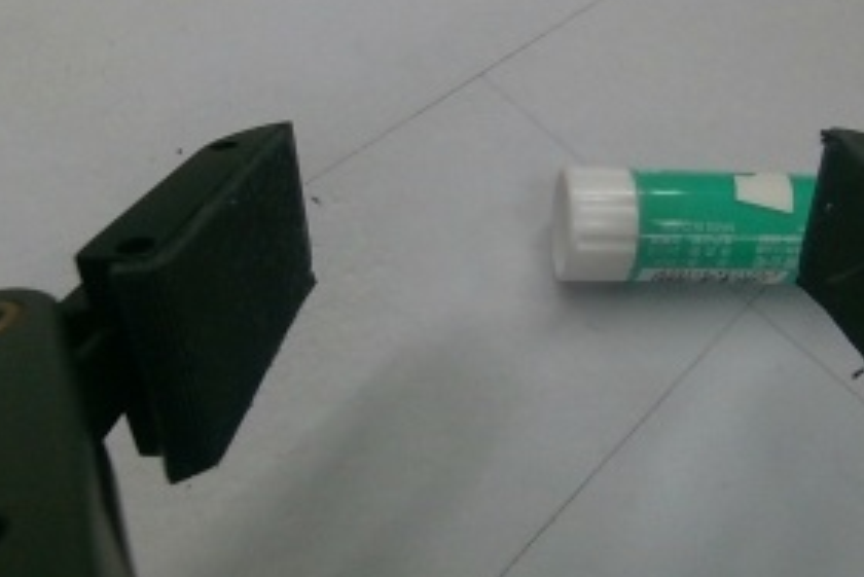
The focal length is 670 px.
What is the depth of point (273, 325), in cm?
9.3
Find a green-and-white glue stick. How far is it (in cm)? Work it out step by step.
Position in the image: (649, 226)
Endpoints: (682, 278), (684, 173)
Span in the image = √((684 − 682)² + (278 − 173)²) = 105 px
Actual span ≈ 2.3 cm
Depth = focal length × actual span ÷ span in the image = 670 × 2.3 ÷ 105 = 14.7 cm
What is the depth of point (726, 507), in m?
0.132
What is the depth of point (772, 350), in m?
0.151
